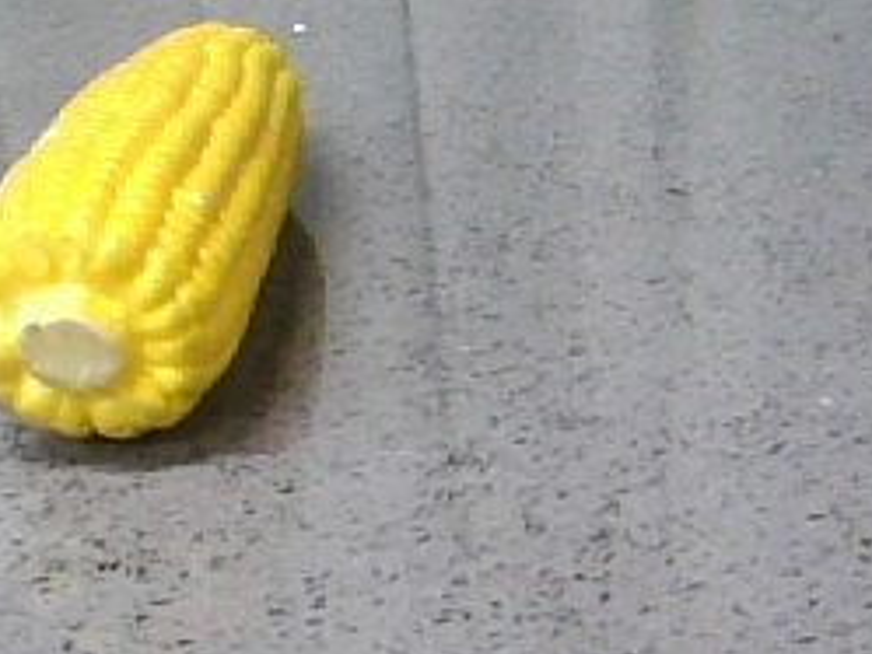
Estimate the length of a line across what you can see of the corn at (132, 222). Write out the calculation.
Physical size ≈ 5.0 cm
Edges: (4, 177), (265, 269)
Size in the image = √((265 − 4)² + (269 − 177)²) = 277 px
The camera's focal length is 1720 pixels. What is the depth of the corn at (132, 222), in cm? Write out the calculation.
Depth = focal length × physical size ÷ size in the image = 1720 × 5.0 ÷ 277 = 31.0 cm
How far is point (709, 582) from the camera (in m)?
0.27
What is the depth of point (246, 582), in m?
0.28
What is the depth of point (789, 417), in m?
0.31
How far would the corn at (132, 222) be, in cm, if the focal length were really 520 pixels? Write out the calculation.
Depth = focal length × physical size ÷ size in the image = 520 × 5.0 ÷ 277 = 9.4 cm
